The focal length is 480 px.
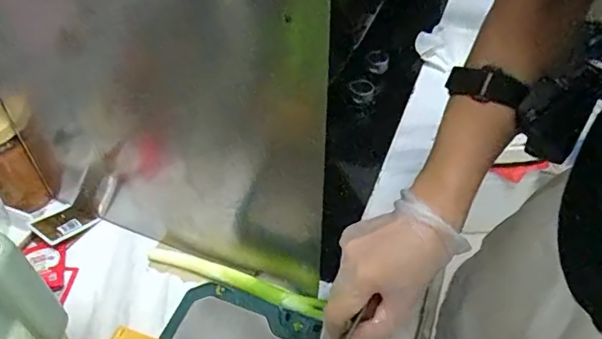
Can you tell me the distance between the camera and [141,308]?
575 mm

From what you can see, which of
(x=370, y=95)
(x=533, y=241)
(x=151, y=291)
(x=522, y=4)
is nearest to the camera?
(x=522, y=4)

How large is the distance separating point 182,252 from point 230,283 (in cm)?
7.9

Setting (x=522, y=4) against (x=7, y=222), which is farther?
(x=7, y=222)

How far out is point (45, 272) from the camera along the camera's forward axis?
56.8 centimetres

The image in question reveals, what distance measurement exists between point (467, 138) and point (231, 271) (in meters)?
0.311

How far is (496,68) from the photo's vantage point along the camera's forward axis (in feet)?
1.278

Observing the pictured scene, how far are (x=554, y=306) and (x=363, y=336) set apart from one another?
16.3 cm

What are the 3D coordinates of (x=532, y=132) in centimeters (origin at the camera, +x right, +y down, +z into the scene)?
(17.6, -2.8, 38.1)

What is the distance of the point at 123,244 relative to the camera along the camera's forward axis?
619 mm

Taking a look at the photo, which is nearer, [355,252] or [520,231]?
[355,252]

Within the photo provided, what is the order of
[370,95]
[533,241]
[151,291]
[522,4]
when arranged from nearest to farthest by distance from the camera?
[522,4]
[533,241]
[151,291]
[370,95]

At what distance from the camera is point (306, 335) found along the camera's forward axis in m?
0.500

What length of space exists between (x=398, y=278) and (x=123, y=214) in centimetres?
39.6

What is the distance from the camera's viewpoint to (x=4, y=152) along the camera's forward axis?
1.909 feet

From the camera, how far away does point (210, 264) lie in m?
0.568

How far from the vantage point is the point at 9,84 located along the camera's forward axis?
1.914ft

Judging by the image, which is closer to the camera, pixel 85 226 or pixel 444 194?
pixel 444 194

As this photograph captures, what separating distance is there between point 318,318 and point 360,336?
0.134m

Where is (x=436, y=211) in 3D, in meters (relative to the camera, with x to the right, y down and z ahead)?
(0.109, 0.035, 0.398)

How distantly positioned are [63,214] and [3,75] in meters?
0.192

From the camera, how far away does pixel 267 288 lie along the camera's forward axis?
55.0 centimetres

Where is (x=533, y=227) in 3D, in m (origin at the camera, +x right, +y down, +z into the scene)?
(0.217, 0.054, 0.464)
